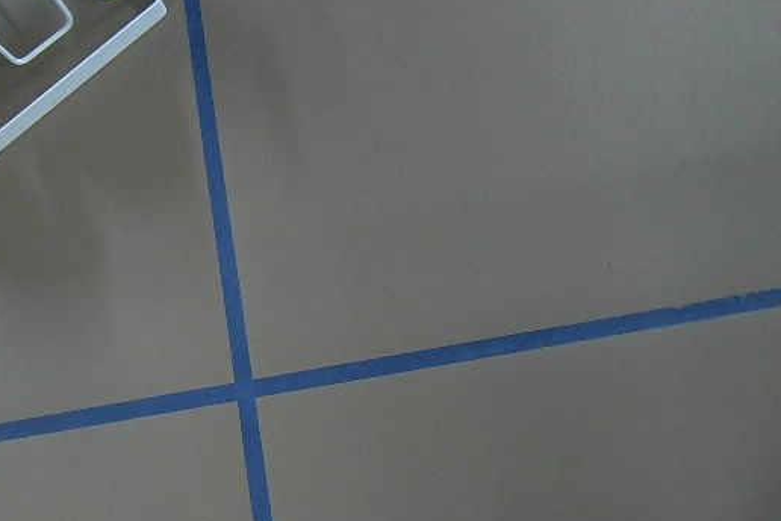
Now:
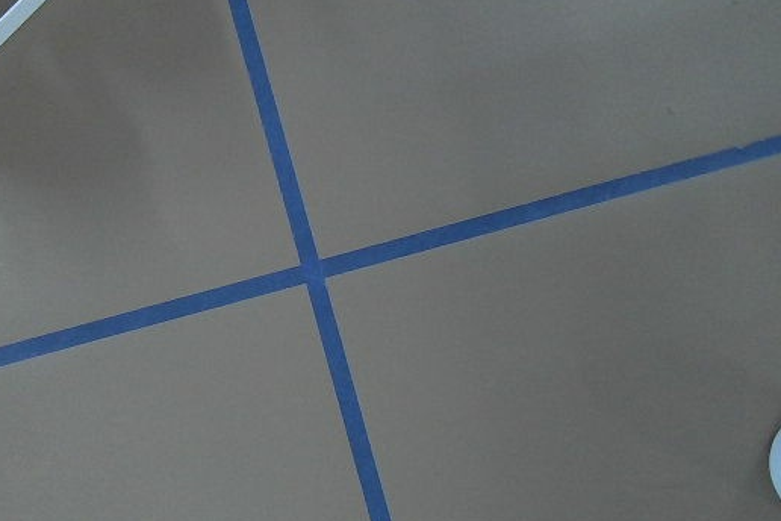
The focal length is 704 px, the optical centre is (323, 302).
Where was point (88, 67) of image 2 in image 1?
[67, 181]
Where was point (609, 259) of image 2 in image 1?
[534, 407]
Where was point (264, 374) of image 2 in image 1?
[186, 486]
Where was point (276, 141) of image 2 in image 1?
[226, 263]
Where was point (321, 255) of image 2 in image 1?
[255, 375]
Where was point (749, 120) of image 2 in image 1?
[689, 282]
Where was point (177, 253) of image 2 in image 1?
[122, 360]
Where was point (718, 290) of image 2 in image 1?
[644, 450]
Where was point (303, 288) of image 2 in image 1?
[234, 405]
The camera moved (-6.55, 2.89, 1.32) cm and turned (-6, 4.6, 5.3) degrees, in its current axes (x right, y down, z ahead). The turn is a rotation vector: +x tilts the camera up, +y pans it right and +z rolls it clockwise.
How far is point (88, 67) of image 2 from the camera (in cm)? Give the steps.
Same point in image 1: (67, 181)
Lens distortion: small
Corrected for the turn = (67, 181) rotated by (6, -4.6, -5.3) degrees = (-20, 126)
Disparity in x = -20 - 88 = -108 px
Pixels from centre = -20 - 323 = -343 px
Depth = (focal length * move right - pixels from centre * move ahead) / disparity = (704 * (-6.55) - (-343) * 1.32) / (-108) = (-4611.2 - (-452.76)) / (-108) = -4158.44 / (-108) = 38.5 cm
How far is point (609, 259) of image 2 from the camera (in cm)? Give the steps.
Same point in image 1: (534, 407)
Lens distortion: small
Corrected for the turn = (534, 407) rotated by (6, -4.6, -5.3) degrees = (477, 314)
Disparity in x = 477 - 609 = -132 px
Pixels from centre = 477 - 323 = 154 px
Depth = (focal length * move right - pixels from centre * move ahead) / disparity = (704 * (-6.55) - 154 * 1.32) / (-132) = (-4611.2 - 203.28) / (-132) = -4814.48 / (-132) = 36.5 cm
